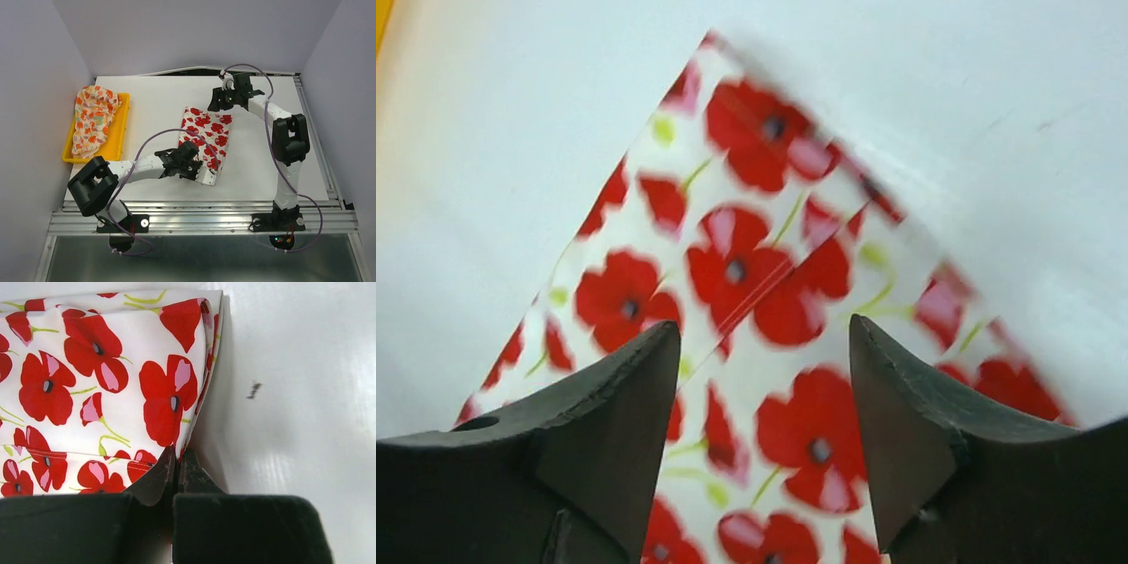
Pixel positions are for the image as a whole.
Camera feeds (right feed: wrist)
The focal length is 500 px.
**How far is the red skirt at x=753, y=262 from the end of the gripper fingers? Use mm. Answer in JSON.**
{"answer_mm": 91}

